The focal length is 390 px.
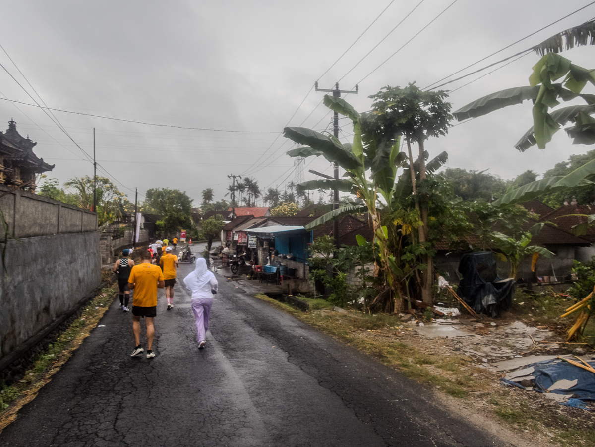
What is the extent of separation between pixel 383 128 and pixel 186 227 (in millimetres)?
54110

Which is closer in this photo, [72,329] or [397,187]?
[72,329]

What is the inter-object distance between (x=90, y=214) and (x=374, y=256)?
10690mm

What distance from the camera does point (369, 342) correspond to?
8.10 meters

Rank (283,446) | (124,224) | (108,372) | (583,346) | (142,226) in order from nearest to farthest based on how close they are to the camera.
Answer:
1. (283,446)
2. (108,372)
3. (583,346)
4. (124,224)
5. (142,226)

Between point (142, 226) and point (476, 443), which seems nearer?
point (476, 443)

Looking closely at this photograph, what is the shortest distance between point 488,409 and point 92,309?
421 inches

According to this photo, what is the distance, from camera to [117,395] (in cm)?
504

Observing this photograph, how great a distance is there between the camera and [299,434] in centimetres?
405

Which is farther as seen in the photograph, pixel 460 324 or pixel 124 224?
pixel 124 224

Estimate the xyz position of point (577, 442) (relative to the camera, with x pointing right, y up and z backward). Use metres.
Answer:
(2.90, -2.27, -3.99)

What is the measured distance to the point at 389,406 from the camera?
15.8ft

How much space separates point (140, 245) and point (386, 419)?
42.6m

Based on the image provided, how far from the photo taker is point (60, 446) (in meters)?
3.81

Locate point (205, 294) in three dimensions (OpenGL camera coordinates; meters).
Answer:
(-1.79, -1.37, -7.49)

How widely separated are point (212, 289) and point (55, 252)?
4143 mm

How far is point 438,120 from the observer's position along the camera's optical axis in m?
10.3

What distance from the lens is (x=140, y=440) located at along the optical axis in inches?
154

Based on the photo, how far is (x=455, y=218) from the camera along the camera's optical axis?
10.5m

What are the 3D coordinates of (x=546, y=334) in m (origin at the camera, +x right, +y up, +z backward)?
(5.41, -2.41, -8.38)

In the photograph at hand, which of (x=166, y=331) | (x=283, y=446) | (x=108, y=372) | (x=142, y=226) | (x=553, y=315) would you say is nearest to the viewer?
(x=283, y=446)

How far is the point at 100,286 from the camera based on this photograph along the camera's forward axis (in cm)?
1525

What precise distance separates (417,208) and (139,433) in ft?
28.5
